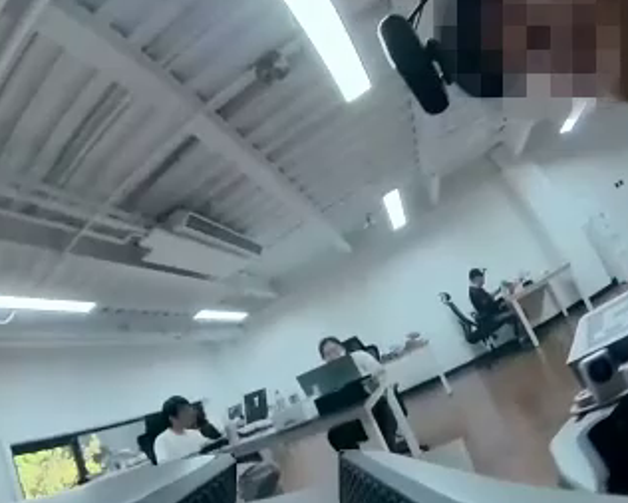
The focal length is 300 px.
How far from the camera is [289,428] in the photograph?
122.0 cm

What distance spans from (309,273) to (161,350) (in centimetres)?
261.2

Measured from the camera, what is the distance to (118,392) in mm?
3143

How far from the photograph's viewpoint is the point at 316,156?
2.945m

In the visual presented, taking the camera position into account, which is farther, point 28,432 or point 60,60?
point 28,432

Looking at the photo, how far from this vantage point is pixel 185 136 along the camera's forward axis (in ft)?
6.356

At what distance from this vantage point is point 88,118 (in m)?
1.529

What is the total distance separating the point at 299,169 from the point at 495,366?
296.6cm

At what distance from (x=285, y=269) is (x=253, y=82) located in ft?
10.709

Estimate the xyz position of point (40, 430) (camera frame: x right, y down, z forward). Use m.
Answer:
(-2.973, 1.886, 2.119)

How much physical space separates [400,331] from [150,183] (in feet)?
11.291

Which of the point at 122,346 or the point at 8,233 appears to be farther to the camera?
the point at 122,346

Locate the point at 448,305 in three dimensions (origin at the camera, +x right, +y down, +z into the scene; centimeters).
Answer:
(173.3, 65.5, 369.4)

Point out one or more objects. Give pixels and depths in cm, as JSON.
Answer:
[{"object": "distant seated people", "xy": [175, 426], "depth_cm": 182.3}]

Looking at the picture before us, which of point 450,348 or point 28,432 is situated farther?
point 450,348

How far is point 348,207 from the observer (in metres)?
4.062

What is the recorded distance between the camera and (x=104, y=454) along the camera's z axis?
2.526 m

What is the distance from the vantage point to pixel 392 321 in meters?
4.010
